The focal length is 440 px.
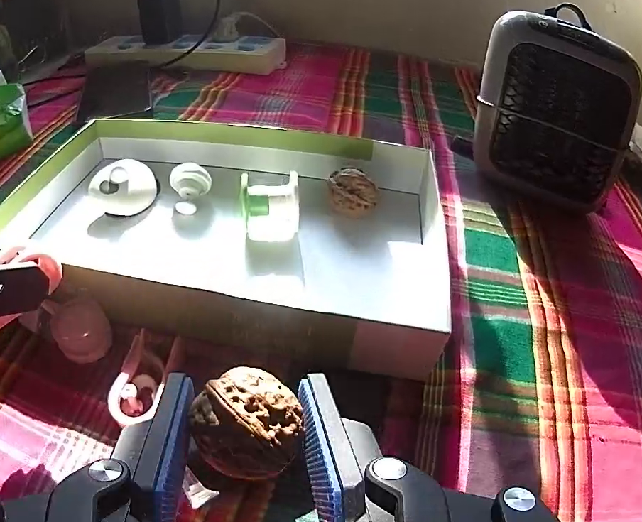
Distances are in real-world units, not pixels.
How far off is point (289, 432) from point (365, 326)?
72 millimetres

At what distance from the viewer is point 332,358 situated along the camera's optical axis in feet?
0.602

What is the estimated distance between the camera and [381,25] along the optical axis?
1.720 ft

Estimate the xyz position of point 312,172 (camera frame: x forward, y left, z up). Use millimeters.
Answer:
(290, 5, 59)

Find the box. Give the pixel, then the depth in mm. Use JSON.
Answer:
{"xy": [400, 347], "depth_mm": 174}

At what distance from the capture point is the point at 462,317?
21.9cm

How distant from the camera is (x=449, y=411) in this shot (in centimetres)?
17.8

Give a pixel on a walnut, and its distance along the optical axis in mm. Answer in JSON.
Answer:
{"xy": [248, 428], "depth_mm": 98}

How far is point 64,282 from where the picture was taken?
7.03 inches

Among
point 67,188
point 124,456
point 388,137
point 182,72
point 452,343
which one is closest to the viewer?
point 124,456

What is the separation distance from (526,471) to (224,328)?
5.82 inches

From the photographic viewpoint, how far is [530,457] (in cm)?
16.4

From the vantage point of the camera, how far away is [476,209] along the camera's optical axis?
0.289 meters

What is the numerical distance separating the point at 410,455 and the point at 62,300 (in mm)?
176

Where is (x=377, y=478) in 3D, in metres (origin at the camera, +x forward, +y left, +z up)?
(0.077, -0.012, -0.042)

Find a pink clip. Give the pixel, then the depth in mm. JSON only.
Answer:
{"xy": [138, 390], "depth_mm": 158}

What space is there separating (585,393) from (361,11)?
0.517 meters

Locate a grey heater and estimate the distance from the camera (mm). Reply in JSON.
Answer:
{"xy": [553, 113], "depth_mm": 258}

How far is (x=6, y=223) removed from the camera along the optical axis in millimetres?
204

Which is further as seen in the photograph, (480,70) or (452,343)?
(480,70)

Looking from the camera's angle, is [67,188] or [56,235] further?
[67,188]
